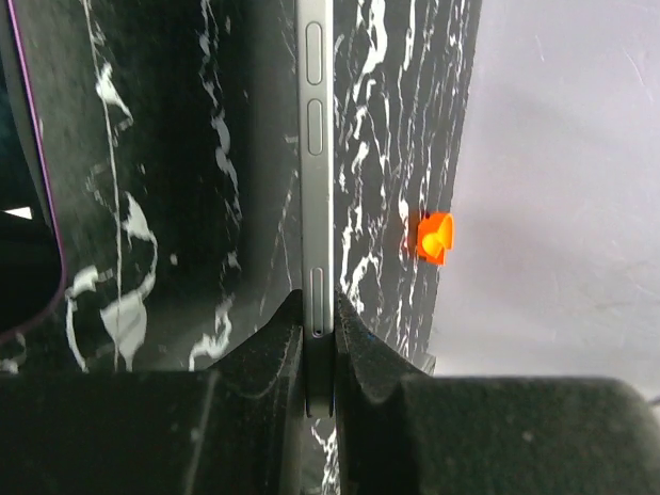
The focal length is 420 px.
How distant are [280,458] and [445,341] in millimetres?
549

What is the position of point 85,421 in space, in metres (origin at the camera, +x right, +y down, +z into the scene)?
(-0.019, 0.013, 0.031)

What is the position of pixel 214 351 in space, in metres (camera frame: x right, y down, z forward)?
(-0.043, 0.039, 0.156)

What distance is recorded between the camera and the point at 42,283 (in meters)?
0.09

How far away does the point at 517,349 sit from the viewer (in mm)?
530

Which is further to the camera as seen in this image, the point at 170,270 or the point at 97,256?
the point at 170,270

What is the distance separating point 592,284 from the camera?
0.46 metres

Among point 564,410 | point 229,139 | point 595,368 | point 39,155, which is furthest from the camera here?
point 595,368

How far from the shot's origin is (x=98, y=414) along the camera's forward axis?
0.03 metres

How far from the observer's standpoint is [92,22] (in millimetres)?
92

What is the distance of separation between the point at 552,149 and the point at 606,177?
58 millimetres

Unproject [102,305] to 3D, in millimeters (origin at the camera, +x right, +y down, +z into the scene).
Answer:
(-60, 15, 109)

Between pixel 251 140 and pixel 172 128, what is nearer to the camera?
pixel 172 128

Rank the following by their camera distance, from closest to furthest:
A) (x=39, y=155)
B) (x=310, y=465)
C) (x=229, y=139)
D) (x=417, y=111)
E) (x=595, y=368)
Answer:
(x=39, y=155), (x=229, y=139), (x=310, y=465), (x=417, y=111), (x=595, y=368)

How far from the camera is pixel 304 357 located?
0.361ft

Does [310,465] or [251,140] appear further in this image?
[310,465]

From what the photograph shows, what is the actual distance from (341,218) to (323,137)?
13.5cm

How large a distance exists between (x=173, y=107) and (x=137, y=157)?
1.8 centimetres

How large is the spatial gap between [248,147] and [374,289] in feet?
0.60

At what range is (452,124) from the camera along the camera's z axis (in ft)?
1.35

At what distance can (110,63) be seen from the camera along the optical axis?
9.7cm

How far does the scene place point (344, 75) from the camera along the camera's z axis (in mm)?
199

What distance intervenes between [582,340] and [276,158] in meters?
0.47
